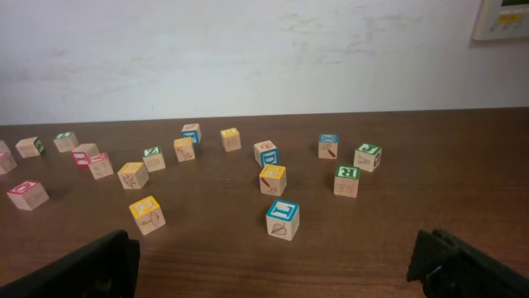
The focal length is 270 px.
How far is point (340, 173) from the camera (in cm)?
37.4
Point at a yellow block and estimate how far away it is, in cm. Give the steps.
Location: (273, 172)
Opposite edges: (262, 170), (283, 172)
Span in the image = √((283 − 262)² + (172 − 170)²) = 21 px
Physical span ≈ 3.1 cm
Depth = focal length × physical span / span in the image = 270 × 3.1 / 21 = 39.9 cm
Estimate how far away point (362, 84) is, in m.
0.605
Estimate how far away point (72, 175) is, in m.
0.486
